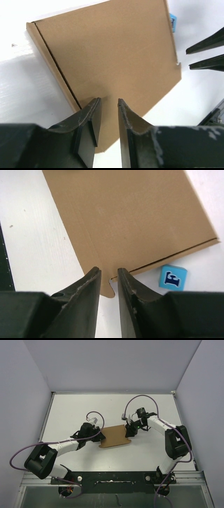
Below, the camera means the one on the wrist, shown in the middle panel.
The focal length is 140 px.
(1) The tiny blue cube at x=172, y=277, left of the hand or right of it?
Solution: Right
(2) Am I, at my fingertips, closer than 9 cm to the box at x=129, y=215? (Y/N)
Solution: Y
